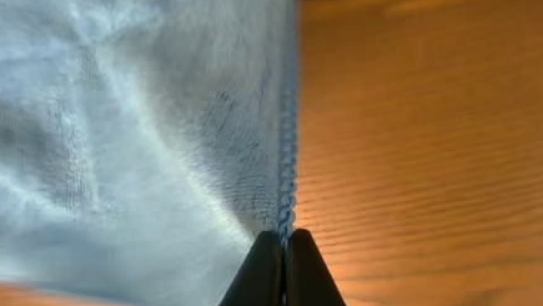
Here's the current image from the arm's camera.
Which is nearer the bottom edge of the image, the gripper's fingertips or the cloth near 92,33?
the gripper's fingertips

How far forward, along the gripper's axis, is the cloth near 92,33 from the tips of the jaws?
0.159 meters

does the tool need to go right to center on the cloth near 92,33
no

